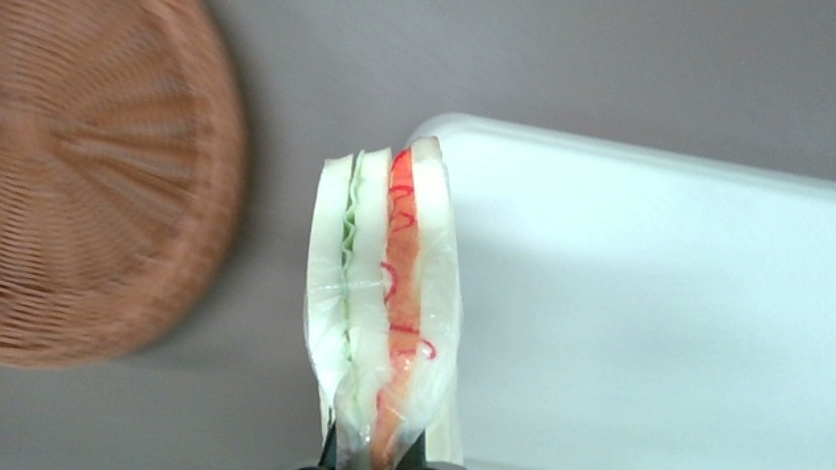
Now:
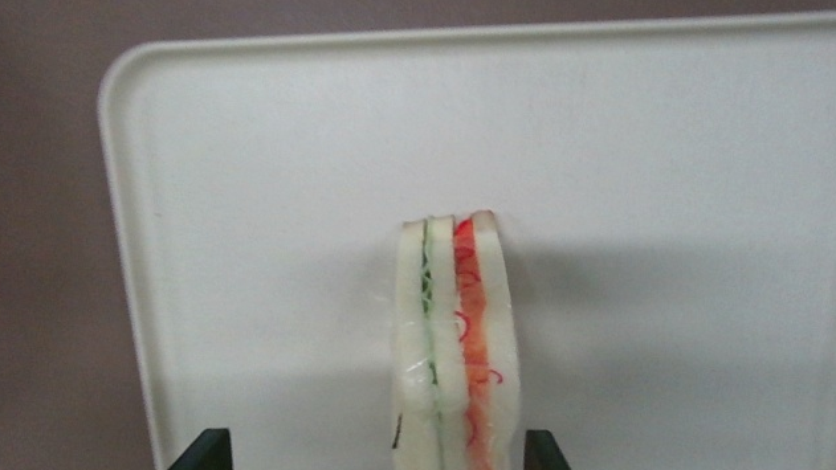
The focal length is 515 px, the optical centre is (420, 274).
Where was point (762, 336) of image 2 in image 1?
[822, 403]
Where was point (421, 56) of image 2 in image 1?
[648, 164]
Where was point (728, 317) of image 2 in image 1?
[802, 385]
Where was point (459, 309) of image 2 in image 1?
moved
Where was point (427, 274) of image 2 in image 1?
moved
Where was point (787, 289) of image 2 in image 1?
out of view
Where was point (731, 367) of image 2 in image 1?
[795, 420]
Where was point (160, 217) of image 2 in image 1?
hidden
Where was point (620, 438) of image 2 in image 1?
[704, 455]
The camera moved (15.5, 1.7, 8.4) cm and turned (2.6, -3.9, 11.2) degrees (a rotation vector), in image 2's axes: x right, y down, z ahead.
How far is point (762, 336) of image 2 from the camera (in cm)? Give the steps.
Same point in image 1: (822, 403)
Lens distortion: small
With the camera's turn undone = (822, 403) rotated by (-2.6, 3.9, -11.2) degrees = (907, 346)
Shift in x = 907 − 762 = 145 px
Pixels from centre = 907 − 420 = 487 px
Depth = (focal length × move right − pixels from centre × move ahead) ÷ shift = (515 × 15.5 − 487 × 8.4) ÷ 145 = (7982.5 − 4090.8) ÷ 145 = 3891.7 ÷ 145 = 26.8 cm
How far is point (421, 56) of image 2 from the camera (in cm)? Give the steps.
Same point in image 1: (648, 164)
Lens distortion: small
With the camera's turn undone = (648, 164) rotated by (-2.6, 3.9, -11.2) degrees = (664, 139)
Shift in x = 664 − 421 = 243 px
Pixels from centre = 664 − 420 = 244 px
Depth = (focal length × move right − pixels from centre × move ahead) ÷ shift = (515 × 15.5 − 244 × 8.4) ÷ 243 = (7982.5 − 2049.6) ÷ 243 = 5932.9 ÷ 243 = 24.4 cm
